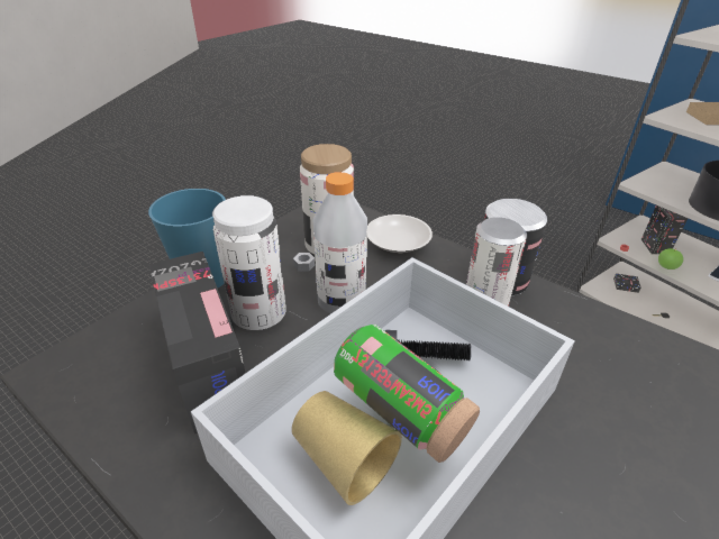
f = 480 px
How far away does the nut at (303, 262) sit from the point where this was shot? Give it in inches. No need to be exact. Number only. 26
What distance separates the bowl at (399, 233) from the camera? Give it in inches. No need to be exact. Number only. 29
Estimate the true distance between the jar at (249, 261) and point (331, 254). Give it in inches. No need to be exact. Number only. 4
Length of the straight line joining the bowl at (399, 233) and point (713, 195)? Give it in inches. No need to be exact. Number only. 47
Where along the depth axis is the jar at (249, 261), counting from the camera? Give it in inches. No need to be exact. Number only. 20
